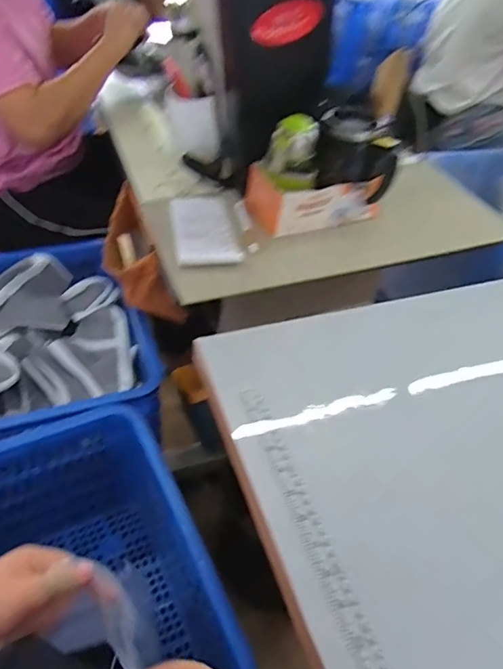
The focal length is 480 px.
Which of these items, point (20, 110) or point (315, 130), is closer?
point (315, 130)

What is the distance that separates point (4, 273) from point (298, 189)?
1.872ft

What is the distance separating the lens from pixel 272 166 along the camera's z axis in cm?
67.2

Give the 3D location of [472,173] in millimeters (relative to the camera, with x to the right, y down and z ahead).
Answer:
(585, -429, 1366)

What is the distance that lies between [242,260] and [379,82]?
0.469 m

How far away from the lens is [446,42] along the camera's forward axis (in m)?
1.523

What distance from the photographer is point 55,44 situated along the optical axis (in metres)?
1.093

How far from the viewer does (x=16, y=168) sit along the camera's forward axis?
0.957 meters

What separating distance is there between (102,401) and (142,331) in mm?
227

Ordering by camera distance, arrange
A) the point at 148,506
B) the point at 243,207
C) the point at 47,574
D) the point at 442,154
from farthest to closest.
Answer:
the point at 442,154, the point at 148,506, the point at 243,207, the point at 47,574

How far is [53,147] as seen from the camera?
3.336ft

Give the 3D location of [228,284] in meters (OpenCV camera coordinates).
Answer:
(-0.033, -0.065, 0.635)

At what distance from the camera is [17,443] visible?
2.037ft

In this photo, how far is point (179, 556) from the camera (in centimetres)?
80.6

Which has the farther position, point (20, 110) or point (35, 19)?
point (35, 19)

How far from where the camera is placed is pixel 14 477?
66.0 cm

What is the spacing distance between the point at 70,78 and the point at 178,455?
31.57 inches

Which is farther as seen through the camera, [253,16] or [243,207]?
[243,207]

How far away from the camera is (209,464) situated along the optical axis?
1179mm

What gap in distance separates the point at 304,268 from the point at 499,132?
46.70 inches

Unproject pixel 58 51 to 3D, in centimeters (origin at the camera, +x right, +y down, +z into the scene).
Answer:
(-43.0, -62.4, 105.8)

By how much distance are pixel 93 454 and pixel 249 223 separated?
0.425m

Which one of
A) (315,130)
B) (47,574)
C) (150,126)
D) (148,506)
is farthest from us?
(150,126)
